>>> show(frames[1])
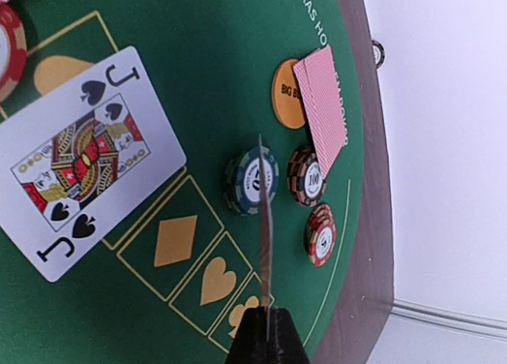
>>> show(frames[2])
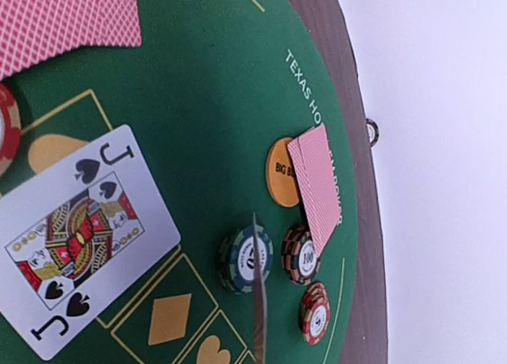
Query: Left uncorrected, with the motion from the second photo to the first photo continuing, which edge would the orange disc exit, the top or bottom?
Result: top
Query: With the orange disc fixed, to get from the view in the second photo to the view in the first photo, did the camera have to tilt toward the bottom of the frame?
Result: yes
